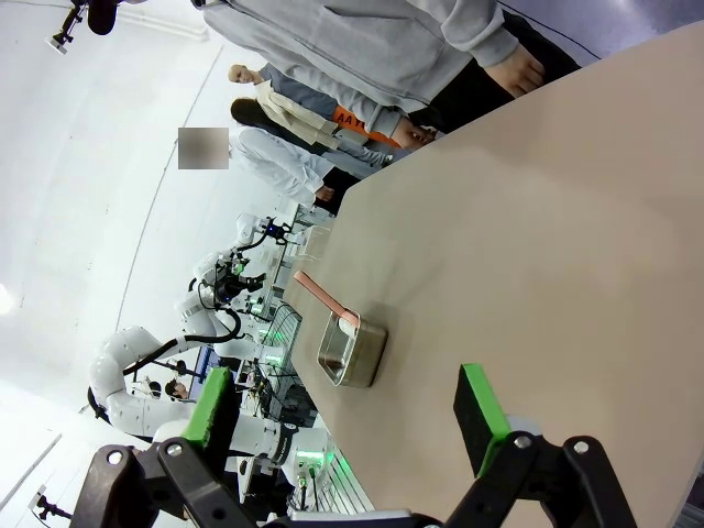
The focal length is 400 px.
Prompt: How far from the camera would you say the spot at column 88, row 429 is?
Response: 132.7 in

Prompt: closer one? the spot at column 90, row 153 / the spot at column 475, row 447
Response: the spot at column 475, row 447

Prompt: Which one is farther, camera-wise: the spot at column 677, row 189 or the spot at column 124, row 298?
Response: the spot at column 124, row 298

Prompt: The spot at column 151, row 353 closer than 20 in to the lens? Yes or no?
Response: no

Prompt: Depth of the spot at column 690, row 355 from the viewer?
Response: 7.5 in

